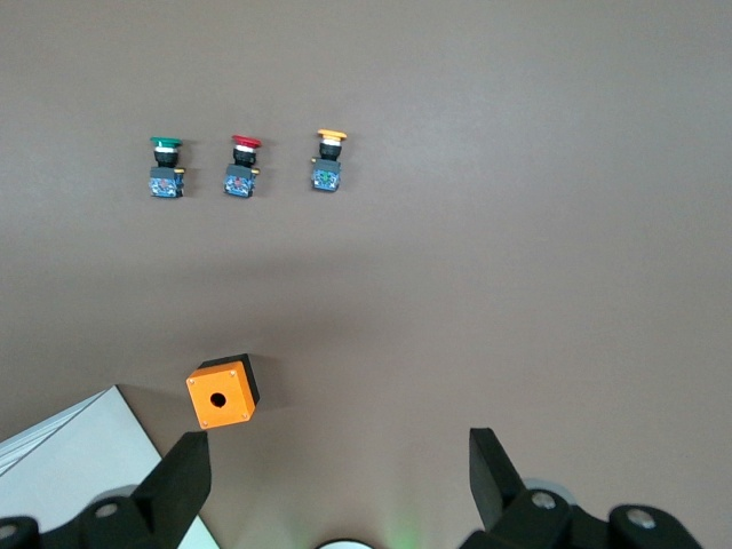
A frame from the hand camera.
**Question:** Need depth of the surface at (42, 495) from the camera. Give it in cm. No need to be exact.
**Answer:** 47 centimetres.

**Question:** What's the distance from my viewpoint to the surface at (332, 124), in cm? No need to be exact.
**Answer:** 60 centimetres.

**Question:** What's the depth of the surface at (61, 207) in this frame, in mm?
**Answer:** 618 millimetres.

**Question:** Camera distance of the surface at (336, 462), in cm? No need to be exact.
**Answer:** 70 centimetres.

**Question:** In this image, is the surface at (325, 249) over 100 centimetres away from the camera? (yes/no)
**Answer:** No.

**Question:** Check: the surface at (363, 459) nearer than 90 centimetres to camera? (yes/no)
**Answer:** Yes.

